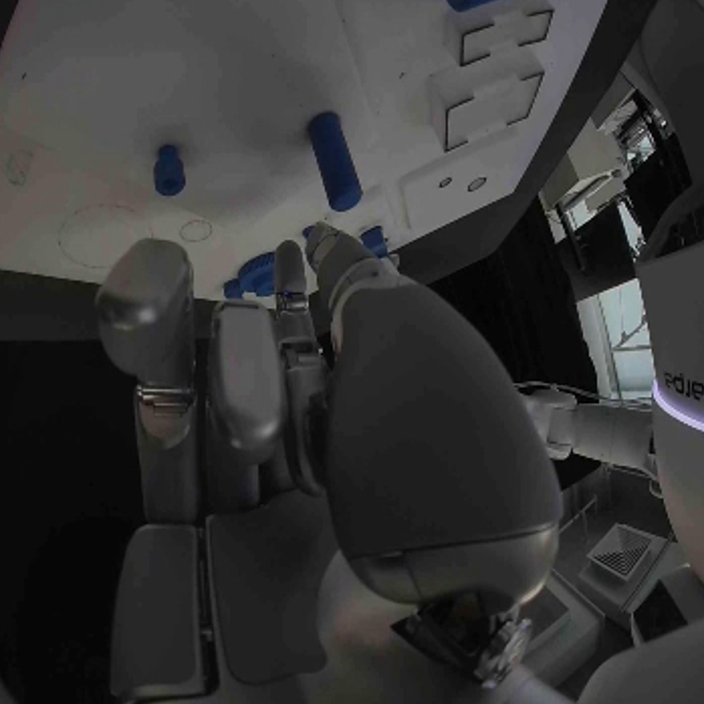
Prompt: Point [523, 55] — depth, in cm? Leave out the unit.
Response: 9.3

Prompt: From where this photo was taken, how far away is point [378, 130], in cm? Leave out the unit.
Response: 14.4

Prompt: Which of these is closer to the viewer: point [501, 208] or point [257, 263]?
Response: point [257, 263]

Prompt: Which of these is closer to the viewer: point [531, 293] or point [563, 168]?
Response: point [563, 168]

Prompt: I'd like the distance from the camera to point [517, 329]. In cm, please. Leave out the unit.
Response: 149.6

